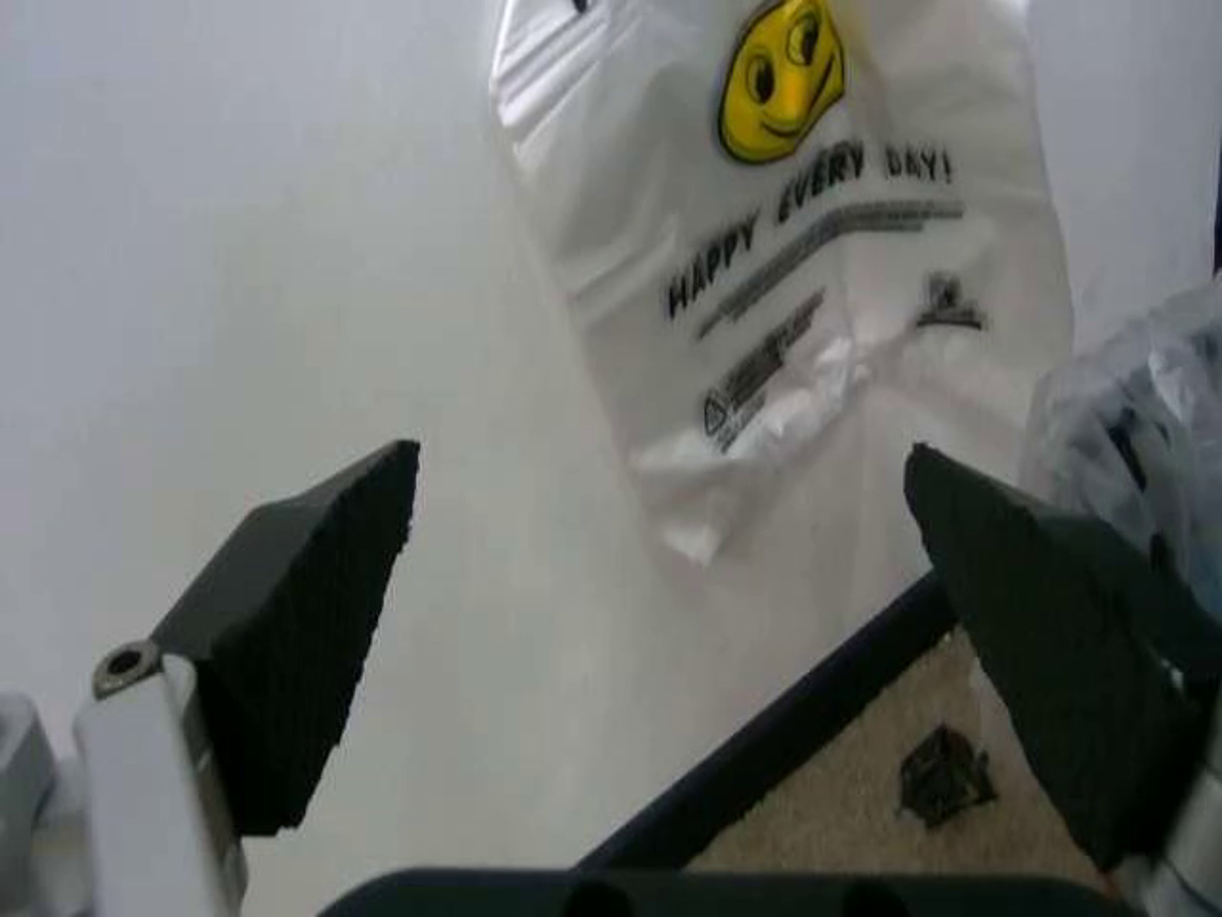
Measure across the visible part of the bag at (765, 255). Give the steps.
Physical size ~ 23.0 cm
Endpoints: (561, 289), (1051, 209)
Size in pixels = sqrt((1051 - 561)**2 + (289 - 209)**2) = 496 px
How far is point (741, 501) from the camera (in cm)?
40.2
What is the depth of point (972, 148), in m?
0.287
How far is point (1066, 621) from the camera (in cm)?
8.2
